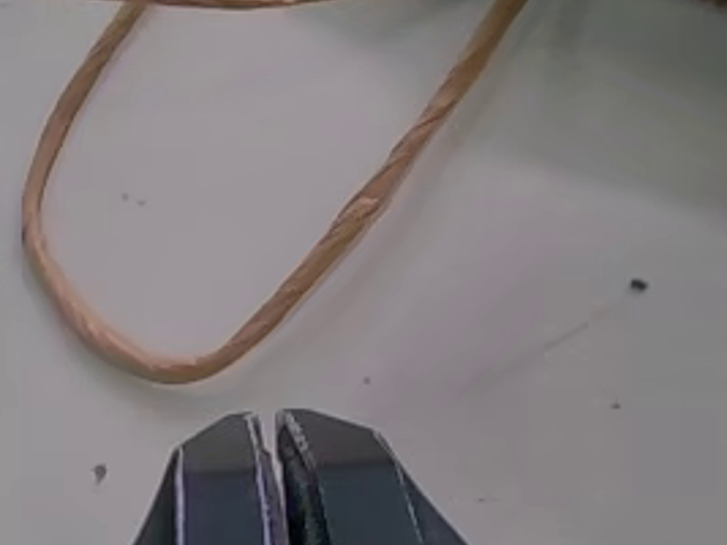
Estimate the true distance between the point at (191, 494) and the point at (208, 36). 12.8 cm
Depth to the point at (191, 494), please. 7.6 cm
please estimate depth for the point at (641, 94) 15.6 cm
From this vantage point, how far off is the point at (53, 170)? 18.9 cm
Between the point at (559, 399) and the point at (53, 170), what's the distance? 10.0 cm
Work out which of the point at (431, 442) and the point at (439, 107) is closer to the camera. the point at (431, 442)
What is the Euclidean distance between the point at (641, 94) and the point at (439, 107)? 2.8 cm
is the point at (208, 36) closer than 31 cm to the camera yes
